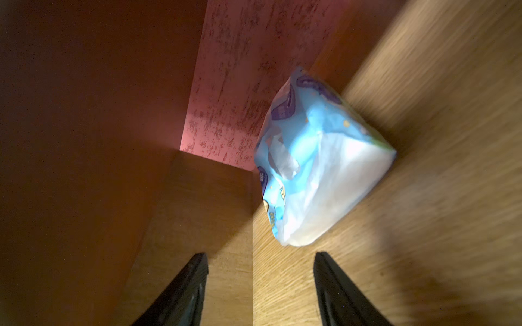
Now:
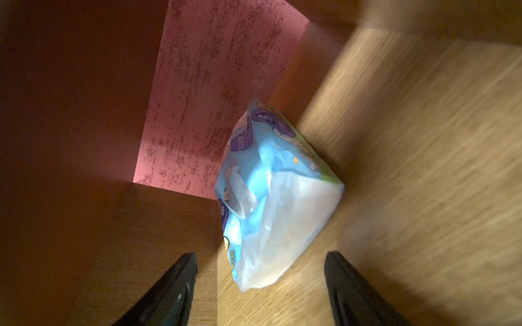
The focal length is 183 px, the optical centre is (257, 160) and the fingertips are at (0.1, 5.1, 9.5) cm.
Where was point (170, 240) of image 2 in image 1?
[212, 202]
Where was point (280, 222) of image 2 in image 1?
[326, 183]
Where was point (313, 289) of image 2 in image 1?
[352, 250]
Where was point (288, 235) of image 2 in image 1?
[331, 197]
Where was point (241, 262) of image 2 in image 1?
[284, 219]
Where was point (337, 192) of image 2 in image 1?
[387, 158]
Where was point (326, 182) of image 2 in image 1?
[377, 147]
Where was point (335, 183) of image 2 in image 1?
[386, 149]
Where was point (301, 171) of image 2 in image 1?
[351, 134]
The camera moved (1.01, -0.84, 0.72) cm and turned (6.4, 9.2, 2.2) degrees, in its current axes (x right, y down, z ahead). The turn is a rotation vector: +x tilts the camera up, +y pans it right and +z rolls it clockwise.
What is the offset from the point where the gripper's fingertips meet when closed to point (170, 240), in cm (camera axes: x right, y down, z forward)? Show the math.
Match in image 1: (212, 202)
Lens distortion: small, but non-square pixels can throw off triangulation
Estimated depth ≈ 26.5 cm
Right of the camera ≈ -12.7 cm
Down from the camera ≈ 10.8 cm
From the fingertips = (right, down, depth) - fingertips = (-12.7, 10.8, 26.5) - (0.1, 5.1, 9.5) = (-12.8, 5.7, 17.0) cm
Is that point where the fingertips would close? no
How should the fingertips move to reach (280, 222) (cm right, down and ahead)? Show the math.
Match in image 1: (326, 183)
Lens distortion: small, but non-square pixels can throw off triangulation
Estimated depth ≈ 10.1 cm
Right of the camera ≈ 1.3 cm
Down from the camera ≈ 3.2 cm
From the fingertips = (right, down, depth) - fingertips = (1.3, 3.2, 10.1) - (0.1, 5.1, 9.5) = (1.2, -1.9, 0.6) cm
Is that point where the fingertips would close? maybe
